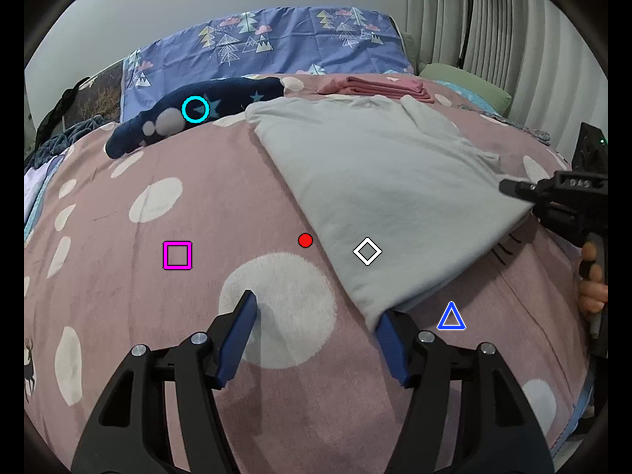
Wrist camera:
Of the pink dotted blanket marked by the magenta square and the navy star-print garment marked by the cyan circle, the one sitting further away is the navy star-print garment.
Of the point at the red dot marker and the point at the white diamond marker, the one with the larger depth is the point at the red dot marker.
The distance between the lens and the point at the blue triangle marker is 11.2 centimeters.
